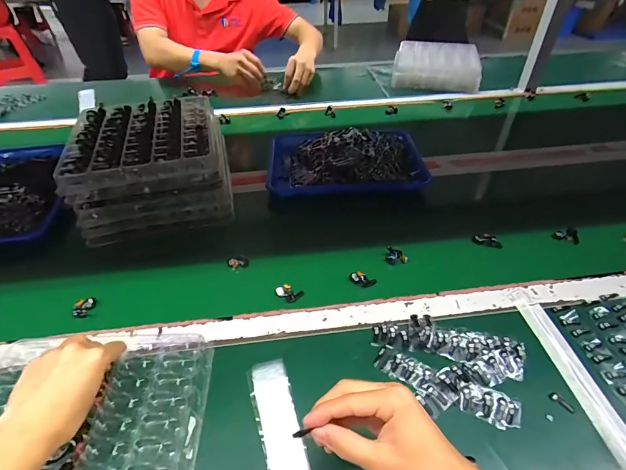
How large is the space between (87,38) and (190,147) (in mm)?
1908

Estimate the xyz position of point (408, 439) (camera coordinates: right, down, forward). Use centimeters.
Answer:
(7.5, 15.9, 28.2)

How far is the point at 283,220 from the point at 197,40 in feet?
2.823

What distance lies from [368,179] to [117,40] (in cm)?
221.5

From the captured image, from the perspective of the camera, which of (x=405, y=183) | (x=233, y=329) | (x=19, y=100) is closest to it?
(x=233, y=329)

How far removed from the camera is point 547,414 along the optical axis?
0.411m

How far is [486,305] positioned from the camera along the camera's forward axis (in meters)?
0.527

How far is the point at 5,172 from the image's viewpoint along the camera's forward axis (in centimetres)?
76.1

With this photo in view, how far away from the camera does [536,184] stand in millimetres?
1102

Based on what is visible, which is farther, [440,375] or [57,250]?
[57,250]

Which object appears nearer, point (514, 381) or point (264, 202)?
point (514, 381)

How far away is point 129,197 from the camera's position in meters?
0.609

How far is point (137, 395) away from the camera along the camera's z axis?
1.391 ft

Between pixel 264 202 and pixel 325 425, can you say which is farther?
pixel 264 202

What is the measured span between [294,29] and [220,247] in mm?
911

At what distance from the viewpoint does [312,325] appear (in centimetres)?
50.9

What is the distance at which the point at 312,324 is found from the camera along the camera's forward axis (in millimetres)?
511

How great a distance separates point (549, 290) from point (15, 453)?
0.658 m

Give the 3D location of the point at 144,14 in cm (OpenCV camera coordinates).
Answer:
(-53.9, -70.5, 115.6)

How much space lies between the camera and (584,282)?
555mm

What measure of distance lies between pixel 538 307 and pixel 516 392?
5.85 inches

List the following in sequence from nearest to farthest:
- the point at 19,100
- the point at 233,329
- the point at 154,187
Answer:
the point at 233,329 < the point at 154,187 < the point at 19,100

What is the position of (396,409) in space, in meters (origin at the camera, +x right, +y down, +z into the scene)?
(0.067, 0.140, 0.290)
